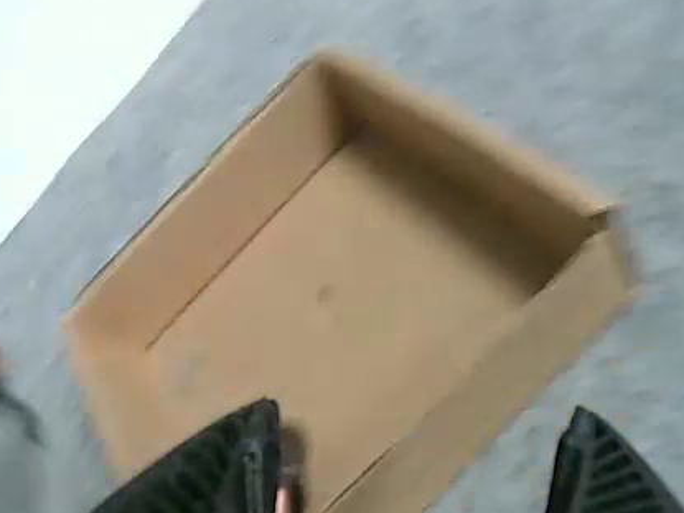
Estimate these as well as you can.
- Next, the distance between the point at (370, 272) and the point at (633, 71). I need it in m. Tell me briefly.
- The distance of the point at (370, 272) from the point at (633, 71) is about 0.116m.
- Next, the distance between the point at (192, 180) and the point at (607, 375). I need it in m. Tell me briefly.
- The distance of the point at (192, 180) from the point at (607, 375) is about 0.175m.
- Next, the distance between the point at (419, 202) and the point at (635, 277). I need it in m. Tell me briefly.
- The distance of the point at (419, 202) from the point at (635, 277) is about 0.092m.
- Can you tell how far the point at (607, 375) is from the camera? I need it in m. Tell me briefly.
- The point at (607, 375) appears at a camera distance of 0.207m.
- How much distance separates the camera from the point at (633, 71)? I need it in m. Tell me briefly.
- The distance between the lens and the point at (633, 71) is 0.263m.
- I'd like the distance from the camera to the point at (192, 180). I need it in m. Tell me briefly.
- From the lens, the point at (192, 180) is about 0.300m away.
